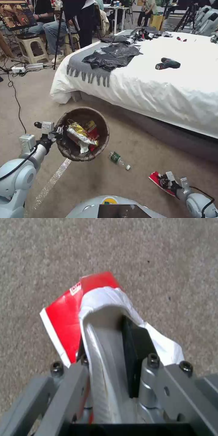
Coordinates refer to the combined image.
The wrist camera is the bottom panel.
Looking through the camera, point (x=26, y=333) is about 15.7 cm away.
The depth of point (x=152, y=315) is 16.1 cm.
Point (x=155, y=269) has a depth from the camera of 16.7 cm.
